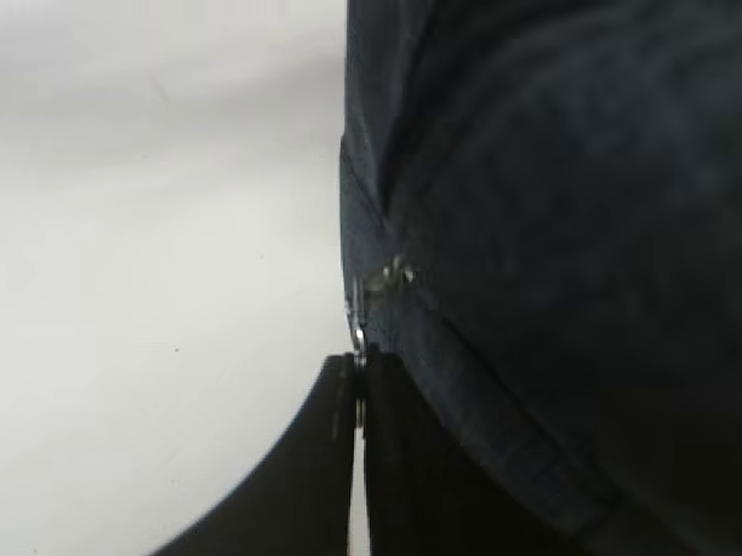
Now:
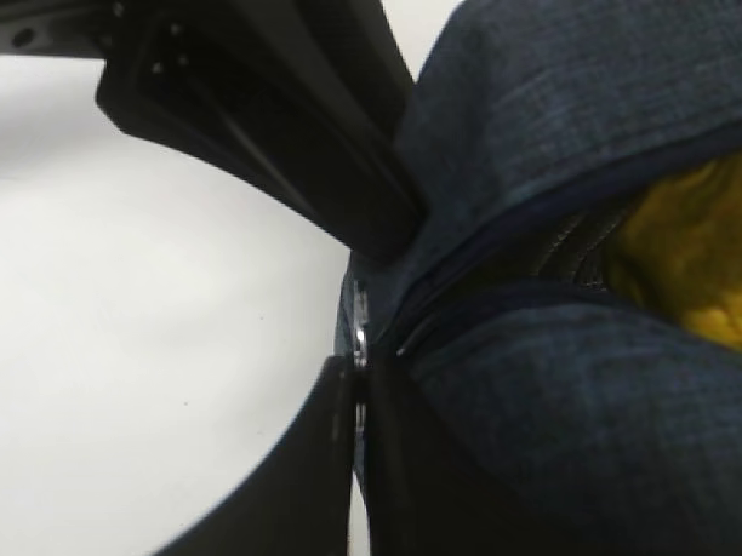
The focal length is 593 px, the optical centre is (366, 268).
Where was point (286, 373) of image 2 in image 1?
[292, 311]
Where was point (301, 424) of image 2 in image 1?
on the gripper
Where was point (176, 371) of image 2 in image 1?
[168, 314]
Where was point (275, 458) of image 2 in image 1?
on the gripper
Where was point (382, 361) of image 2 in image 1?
on the gripper
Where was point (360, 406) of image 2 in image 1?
on the gripper
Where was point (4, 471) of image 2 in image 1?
out of view
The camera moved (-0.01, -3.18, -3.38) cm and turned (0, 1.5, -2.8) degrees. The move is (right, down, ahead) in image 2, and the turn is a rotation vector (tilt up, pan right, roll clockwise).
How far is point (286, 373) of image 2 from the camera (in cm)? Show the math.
Match in image 1: (292, 311)
Lens distortion: small
Corrected for the turn = (292, 311) rotated by (0, -1.5, 2.8) degrees = (274, 307)
Parallax in y = 307 − 373 = -66 px
Pixels from centre = 307 − 268 = 39 px
Depth = (focal length × move down − pixels from centre × move ahead) ÷ parallax = (593 × (-3.18) − 39 × (-3.38)) ÷ (-66) = (-1885.74 − (-131.82)) ÷ (-66) = -1753.92 ÷ (-66) = 26.6 cm
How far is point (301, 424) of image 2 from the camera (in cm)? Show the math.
Match in image 1: it moves with the camera, so can't triangulate
Depth ≈ 9.0 cm
